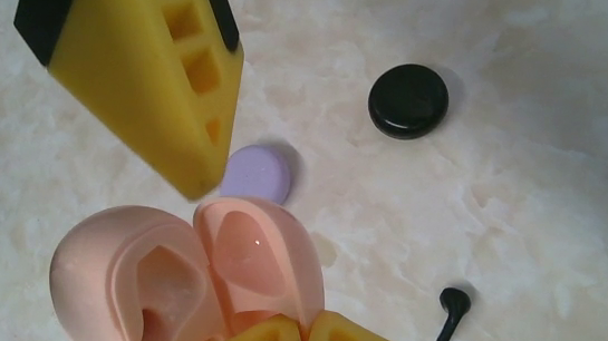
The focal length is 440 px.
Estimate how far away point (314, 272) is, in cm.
8.4
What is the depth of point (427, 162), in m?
0.273
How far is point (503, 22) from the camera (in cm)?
28.3
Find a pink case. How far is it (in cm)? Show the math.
Position in the image: (151, 290)
Edge pixels: (61, 320), (309, 240)
Size in the image = sqrt((309 - 61)^2 + (320 - 240)^2) = 261 px
True size ≈ 4.9 cm
Depth = focal length * true size / size in the image = 440 * 4.9 / 261 = 8.3 cm
